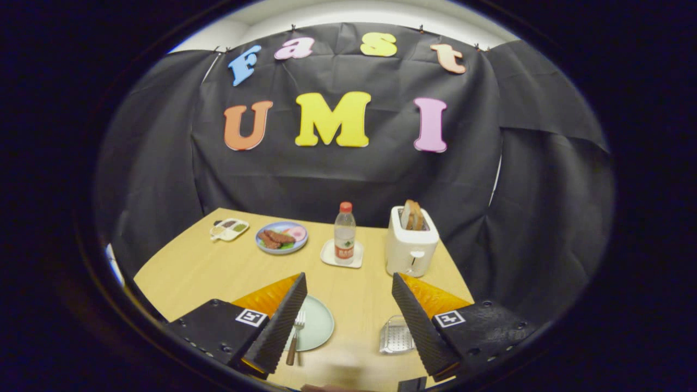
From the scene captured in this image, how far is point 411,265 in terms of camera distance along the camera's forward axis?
432 millimetres

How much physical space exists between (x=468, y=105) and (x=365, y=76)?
543mm

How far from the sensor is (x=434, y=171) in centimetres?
78.7

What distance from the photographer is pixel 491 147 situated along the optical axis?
652 millimetres

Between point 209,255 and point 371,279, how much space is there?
23.79 inches

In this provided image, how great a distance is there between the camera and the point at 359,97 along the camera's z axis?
0.689 metres

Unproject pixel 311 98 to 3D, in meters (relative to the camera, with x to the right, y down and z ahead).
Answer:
(-0.205, -0.559, 0.698)

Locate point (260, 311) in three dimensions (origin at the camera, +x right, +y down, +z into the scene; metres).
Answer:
(-0.056, 0.077, 0.072)

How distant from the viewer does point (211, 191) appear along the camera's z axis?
2.818ft

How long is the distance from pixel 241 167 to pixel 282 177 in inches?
10.87

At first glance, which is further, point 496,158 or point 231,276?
point 496,158

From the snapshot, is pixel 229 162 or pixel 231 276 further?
pixel 229 162

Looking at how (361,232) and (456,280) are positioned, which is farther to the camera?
(361,232)

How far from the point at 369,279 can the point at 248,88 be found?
1207 mm

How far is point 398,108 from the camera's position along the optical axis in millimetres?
695

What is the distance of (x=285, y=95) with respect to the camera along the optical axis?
68.6 centimetres

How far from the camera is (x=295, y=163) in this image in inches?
32.11

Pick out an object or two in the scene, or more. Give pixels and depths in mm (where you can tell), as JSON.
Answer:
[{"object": "plate", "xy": [318, 326], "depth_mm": 292}, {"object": "fork", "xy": [294, 340]}, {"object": "wire cutlery holder", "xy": [395, 336]}, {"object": "white coaster", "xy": [328, 256], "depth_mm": 568}, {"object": "toaster", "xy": [411, 245], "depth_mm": 412}, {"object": "water bottle", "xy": [344, 232]}]
